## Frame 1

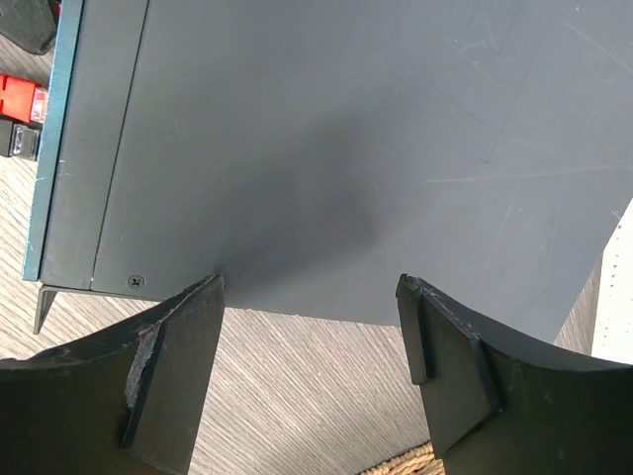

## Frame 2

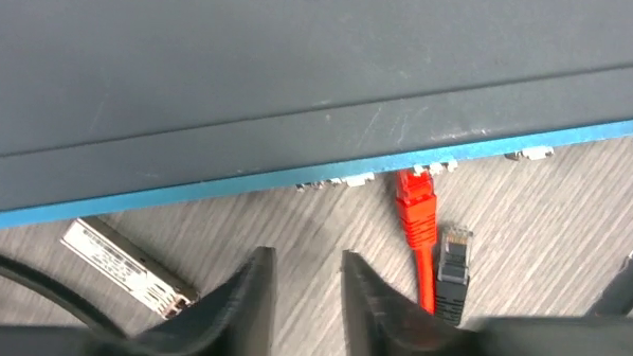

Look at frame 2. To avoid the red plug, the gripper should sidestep left.
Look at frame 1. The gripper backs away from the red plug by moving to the right.
